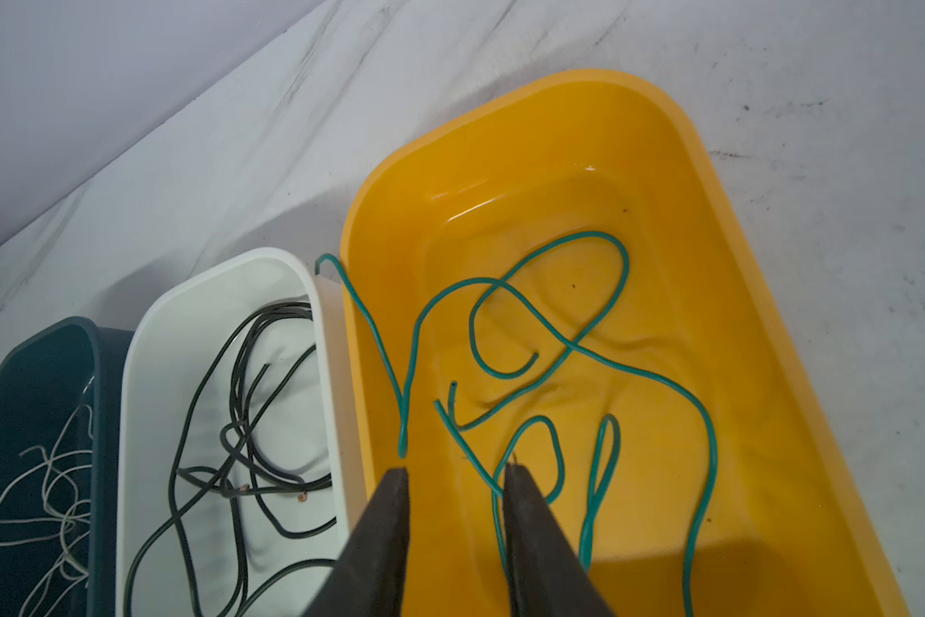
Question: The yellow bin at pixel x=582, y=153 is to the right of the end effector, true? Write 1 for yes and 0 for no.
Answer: 1

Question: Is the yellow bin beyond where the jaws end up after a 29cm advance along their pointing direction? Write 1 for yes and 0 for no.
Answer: 0

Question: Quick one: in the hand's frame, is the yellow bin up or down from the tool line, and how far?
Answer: 4.9cm up

